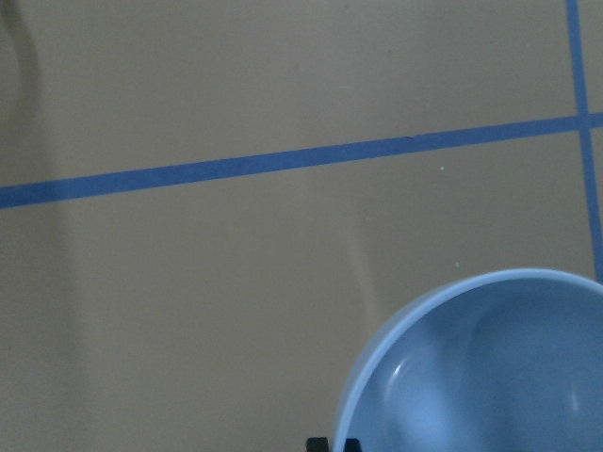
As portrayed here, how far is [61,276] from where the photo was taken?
0.705 feet

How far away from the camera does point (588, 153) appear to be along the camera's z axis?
0.303m

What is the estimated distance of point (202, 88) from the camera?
0.231 meters

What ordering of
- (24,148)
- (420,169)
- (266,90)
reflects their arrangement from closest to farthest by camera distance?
(24,148) < (266,90) < (420,169)

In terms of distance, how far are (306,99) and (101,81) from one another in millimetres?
107

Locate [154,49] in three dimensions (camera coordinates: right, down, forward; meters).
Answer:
(-0.075, -0.092, 0.224)

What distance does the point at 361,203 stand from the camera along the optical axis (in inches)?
10.12

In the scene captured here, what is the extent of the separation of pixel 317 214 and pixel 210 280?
2.76 inches

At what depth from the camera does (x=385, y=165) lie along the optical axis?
26.1cm

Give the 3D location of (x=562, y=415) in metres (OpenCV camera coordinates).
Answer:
(0.111, 0.080, 0.186)

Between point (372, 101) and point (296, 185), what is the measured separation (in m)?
0.068

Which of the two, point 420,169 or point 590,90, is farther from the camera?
point 590,90

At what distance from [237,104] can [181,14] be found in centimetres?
5.3

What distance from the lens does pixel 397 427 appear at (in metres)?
0.188

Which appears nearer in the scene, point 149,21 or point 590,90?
point 149,21

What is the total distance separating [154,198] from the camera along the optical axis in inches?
8.89

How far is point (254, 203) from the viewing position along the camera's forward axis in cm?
24.0

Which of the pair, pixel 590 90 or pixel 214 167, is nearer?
pixel 214 167

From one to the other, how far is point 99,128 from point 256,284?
11.4 cm

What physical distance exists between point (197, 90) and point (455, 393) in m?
0.193

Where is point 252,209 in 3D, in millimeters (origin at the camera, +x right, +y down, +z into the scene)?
(-27, -10, 240)

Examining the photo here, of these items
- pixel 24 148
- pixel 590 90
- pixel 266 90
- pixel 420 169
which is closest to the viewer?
pixel 24 148

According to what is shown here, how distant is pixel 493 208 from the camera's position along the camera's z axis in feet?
0.927
